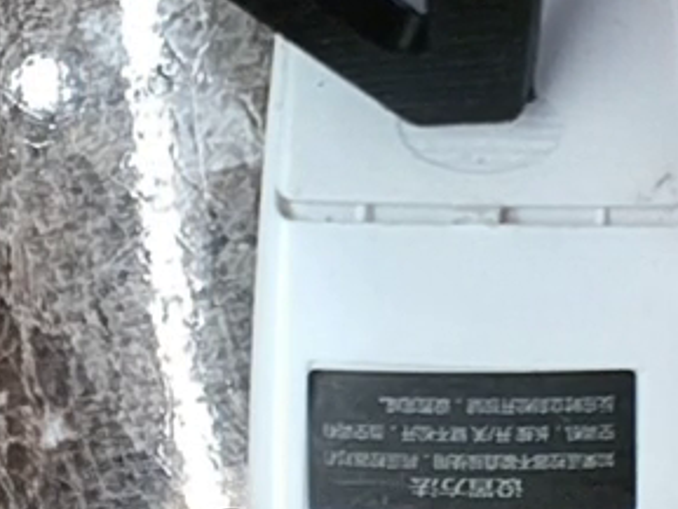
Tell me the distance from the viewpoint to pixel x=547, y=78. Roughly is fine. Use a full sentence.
The camera sees pixel x=547, y=78 at a depth of 9 centimetres.
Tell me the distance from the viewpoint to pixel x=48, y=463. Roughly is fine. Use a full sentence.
The camera sees pixel x=48, y=463 at a depth of 12 centimetres.
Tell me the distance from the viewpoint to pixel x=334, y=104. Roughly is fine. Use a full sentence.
The camera sees pixel x=334, y=104 at a depth of 10 centimetres.
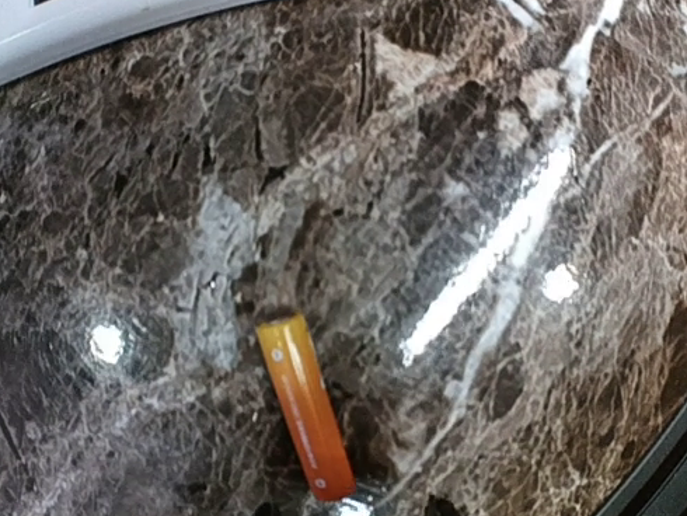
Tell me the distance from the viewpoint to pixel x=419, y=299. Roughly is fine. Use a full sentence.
The camera sees pixel x=419, y=299 at a depth of 11 centimetres.
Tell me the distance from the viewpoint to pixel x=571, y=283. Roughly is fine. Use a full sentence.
The camera sees pixel x=571, y=283 at a depth of 11 centimetres.
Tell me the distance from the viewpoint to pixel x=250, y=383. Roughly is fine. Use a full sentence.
The camera sees pixel x=250, y=383 at a depth of 10 centimetres.
